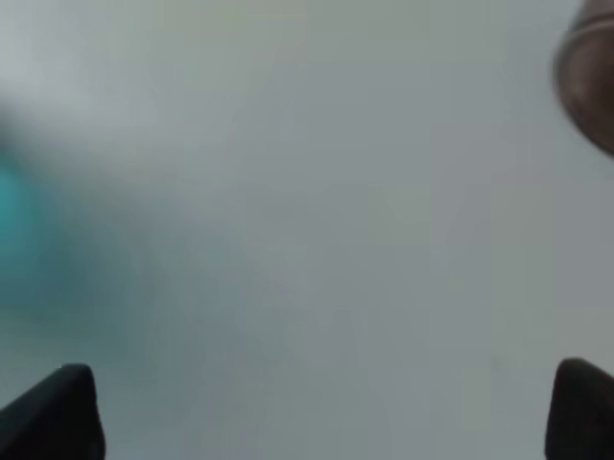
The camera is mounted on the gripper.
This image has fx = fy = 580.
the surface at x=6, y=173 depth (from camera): 198 millimetres.
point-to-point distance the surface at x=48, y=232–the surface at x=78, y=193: 16 millimetres.
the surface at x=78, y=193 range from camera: 198 millimetres.
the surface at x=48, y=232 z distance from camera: 193 millimetres.
